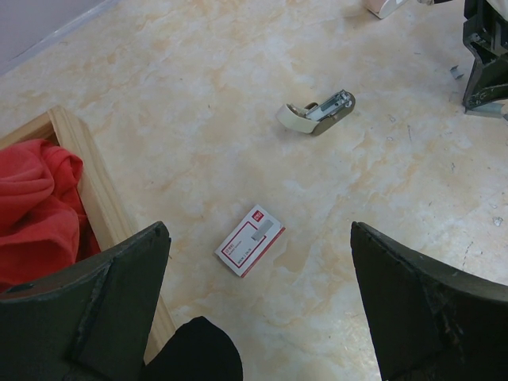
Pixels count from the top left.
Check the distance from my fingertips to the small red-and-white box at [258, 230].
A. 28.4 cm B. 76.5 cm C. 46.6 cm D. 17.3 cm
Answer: D
